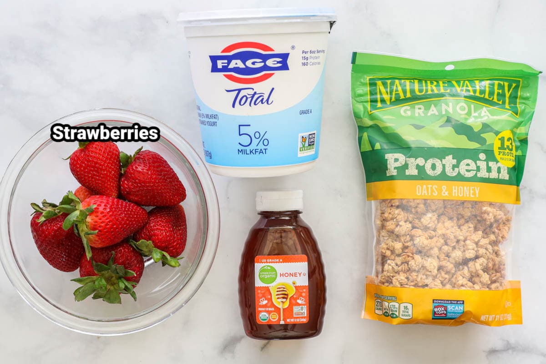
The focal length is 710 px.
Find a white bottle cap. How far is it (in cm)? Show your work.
Location: (279, 200)
Edge pixels: (256, 201), (303, 199)
Size in pixels = √((303 - 256)² + (201 - 199)²) = 47 px
True size ≈ 4.5 cm
Distance from the camera = focal length · true size / size in pixels = 710 · 4.5 / 47 = 68.0 cm
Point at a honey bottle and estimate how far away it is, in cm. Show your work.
Location: (281, 271)
Edge pixels: (279, 191), (283, 338)
Size in pixels = √((283 - 279)² + (338 - 191)²) = 147 px
True size ≈ 14.2 cm
Distance from the camera = focal length · true size / size in pixels = 710 · 14.2 / 147 = 68.6 cm
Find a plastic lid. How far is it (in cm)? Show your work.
Location: (257, 16)
Edge pixels: (178, 18), (334, 13)
Size in pixels = √((334 - 178)² + (18 - 13)²) = 156 px
True size ≈ 12.9 cm
Distance from the camera = focal length · true size / size in pixels = 710 · 12.9 / 156 = 58.7 cm
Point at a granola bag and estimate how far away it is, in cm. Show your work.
Location: (442, 185)
Edge pixels: (440, 63), (445, 323)
Size in pixels = √((445 - 440)² + (323 - 63)²) = 260 px
True size ≈ 25.0 cm
Distance from the camera = focal length · true size / size in pixels = 710 · 25.0 / 260 = 68.3 cm
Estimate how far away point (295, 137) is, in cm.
62.5
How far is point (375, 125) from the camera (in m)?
0.702
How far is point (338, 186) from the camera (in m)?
0.730
